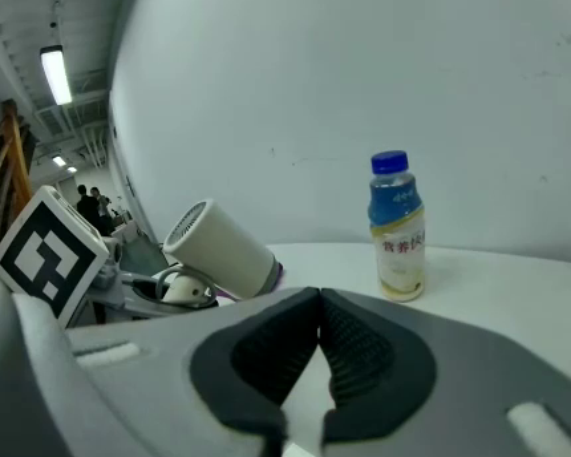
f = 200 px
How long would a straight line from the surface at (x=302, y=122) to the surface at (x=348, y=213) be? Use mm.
It's about 208 millimeters.
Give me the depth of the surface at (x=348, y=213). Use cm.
39.6 centimeters from the camera.
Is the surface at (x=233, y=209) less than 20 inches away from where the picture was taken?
No
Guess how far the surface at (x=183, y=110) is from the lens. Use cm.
Maybe 65.8 centimeters.
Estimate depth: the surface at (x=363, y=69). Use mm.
About 237 millimeters from the camera.
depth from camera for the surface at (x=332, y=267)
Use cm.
Roughly 36.8 centimeters from the viewpoint.
